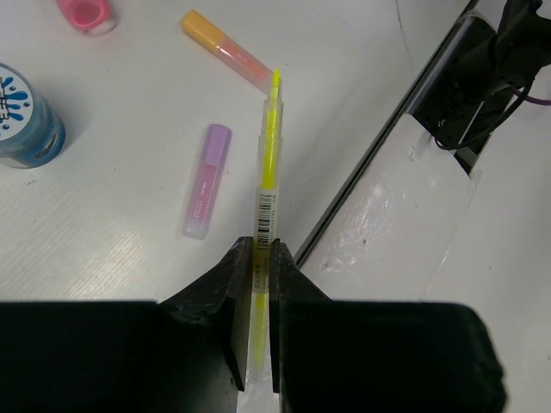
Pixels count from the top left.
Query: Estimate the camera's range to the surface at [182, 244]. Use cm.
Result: 33.0 cm
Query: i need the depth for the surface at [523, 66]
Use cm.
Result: 35.0 cm
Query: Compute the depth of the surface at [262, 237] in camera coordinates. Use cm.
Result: 13.7 cm
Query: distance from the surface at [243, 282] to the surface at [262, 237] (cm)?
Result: 4.1 cm
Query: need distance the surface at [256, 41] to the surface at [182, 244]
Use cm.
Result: 23.8 cm
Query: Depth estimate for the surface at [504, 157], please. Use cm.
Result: 47.3 cm
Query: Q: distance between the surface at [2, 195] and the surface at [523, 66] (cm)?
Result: 51.8 cm
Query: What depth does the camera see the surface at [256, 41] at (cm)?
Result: 37.7 cm
